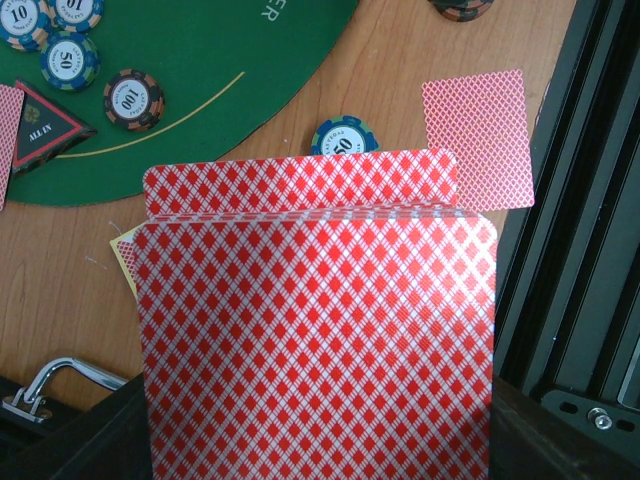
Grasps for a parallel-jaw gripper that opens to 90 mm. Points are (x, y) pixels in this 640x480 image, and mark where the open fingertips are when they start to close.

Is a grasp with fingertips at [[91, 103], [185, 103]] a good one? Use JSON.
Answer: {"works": true}

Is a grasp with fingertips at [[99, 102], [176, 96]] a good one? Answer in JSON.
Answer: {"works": true}

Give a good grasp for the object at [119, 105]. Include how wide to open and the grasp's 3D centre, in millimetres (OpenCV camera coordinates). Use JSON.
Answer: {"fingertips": [[120, 143], [156, 61]], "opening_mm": 62, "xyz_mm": [-125, -97, 272]}

